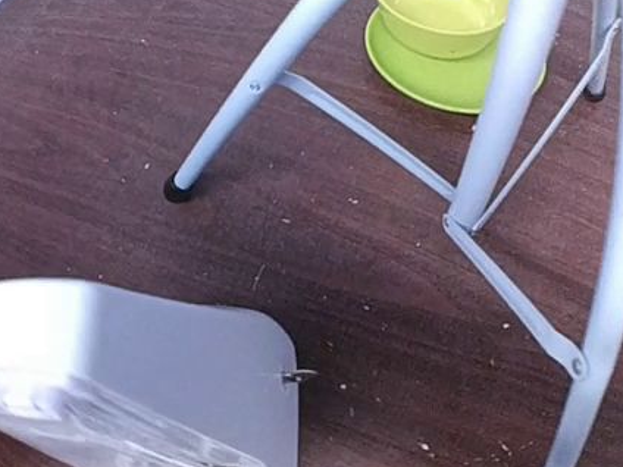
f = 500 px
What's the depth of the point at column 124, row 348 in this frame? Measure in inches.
4.9 in from the camera.
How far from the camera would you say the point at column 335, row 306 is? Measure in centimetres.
That's 31.0 cm.
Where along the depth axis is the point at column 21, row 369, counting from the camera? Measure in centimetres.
Close to 10.6 cm.
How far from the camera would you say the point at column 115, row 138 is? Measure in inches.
About 15.1 in from the camera.
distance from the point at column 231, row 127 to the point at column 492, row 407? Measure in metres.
My estimate is 0.220 m.
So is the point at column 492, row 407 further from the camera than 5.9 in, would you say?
yes
